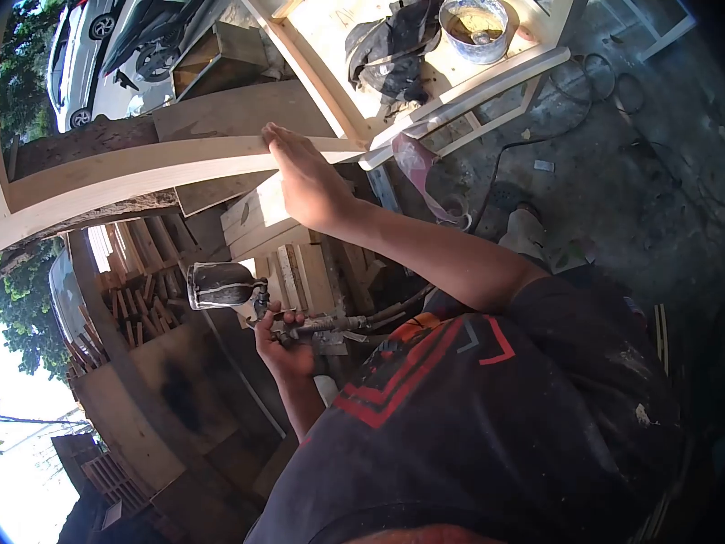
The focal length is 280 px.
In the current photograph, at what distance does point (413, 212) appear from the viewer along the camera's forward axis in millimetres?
1438

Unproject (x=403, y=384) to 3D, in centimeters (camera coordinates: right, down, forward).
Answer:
(3.9, 10.3, 23.9)

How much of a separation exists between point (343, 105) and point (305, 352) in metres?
0.562

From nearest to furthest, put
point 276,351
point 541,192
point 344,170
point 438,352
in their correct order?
point 438,352
point 276,351
point 541,192
point 344,170

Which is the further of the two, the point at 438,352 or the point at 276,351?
the point at 276,351

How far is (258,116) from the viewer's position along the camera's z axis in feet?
3.747

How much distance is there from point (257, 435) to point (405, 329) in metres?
1.305

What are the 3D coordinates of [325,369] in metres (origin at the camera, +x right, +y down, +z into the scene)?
(-0.155, 0.418, 1.136)

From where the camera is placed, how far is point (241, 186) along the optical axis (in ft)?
3.480

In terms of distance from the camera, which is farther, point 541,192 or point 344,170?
point 344,170

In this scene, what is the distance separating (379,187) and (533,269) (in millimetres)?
1165

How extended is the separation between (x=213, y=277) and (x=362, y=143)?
0.402m

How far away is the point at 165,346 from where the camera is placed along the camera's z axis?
1.007 m

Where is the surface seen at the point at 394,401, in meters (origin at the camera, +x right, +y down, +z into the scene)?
(0.029, 0.114, 0.226)

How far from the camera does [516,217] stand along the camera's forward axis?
771 mm

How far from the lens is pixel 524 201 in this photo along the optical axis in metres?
1.100

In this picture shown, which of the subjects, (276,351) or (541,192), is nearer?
(276,351)

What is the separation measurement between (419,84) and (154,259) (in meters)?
1.586

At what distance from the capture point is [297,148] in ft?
1.018

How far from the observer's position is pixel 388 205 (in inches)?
54.54

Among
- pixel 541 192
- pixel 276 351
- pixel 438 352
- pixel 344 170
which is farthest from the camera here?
pixel 344 170

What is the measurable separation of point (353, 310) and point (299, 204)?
1.207 metres

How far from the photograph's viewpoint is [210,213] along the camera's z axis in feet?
4.415
